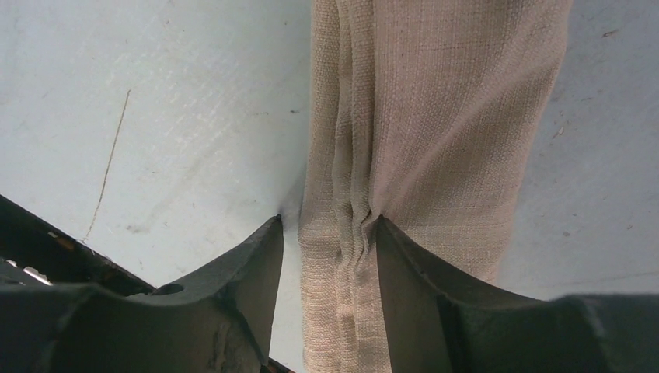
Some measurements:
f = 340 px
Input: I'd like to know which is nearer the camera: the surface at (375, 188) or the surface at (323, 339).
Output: The surface at (375, 188)
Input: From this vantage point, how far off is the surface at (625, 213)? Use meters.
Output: 0.165 metres
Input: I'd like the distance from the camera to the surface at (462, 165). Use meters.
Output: 0.137 metres
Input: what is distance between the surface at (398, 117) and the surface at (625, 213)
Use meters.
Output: 0.136 metres
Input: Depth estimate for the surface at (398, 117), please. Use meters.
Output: 0.120 metres
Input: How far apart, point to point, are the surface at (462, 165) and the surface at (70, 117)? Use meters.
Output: 0.154 metres
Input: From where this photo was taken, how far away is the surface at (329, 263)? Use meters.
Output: 0.156 metres
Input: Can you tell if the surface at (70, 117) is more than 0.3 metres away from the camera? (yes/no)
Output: No
